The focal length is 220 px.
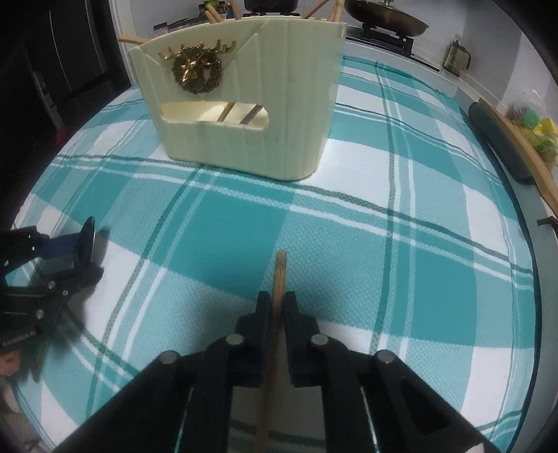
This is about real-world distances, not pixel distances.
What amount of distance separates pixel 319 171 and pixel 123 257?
175mm

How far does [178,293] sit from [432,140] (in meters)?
0.335

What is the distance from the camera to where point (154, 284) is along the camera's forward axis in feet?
0.421

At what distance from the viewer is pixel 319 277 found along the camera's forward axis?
13.1cm

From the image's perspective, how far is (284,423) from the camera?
0.292 ft

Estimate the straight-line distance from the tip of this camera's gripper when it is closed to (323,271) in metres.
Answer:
0.034

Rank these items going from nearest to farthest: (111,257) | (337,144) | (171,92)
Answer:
(171,92), (111,257), (337,144)

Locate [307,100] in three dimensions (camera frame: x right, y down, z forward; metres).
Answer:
(0.019, -0.083, 0.107)

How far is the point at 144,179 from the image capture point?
0.575 feet

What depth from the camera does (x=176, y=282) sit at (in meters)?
0.129

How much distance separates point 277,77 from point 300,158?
6.4 cm

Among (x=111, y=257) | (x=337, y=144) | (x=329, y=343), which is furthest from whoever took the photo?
(x=337, y=144)

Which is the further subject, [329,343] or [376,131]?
[376,131]

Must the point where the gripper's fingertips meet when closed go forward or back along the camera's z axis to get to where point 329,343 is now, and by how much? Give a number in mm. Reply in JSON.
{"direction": "back", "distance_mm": 55}

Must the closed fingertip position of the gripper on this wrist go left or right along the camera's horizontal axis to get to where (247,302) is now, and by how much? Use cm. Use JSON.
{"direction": "left", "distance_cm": 1.8}

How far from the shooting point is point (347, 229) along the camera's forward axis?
14.6 cm

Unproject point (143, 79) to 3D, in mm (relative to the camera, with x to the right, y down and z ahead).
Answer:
(-101, -124, 104)

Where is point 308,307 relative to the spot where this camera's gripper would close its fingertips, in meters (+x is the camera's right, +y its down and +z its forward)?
(0.018, 0.003, -0.007)

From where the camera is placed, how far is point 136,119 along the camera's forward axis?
244 millimetres

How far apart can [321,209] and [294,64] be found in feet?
0.332

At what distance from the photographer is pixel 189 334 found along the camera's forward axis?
0.374 feet

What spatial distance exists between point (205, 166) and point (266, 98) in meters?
0.094

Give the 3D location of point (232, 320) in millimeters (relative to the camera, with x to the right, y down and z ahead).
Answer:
(-25, 47, 119)

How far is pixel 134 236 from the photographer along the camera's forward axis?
146mm

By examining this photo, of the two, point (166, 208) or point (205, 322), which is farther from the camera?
point (166, 208)

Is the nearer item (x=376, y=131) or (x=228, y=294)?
(x=228, y=294)

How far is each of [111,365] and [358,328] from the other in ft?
0.557
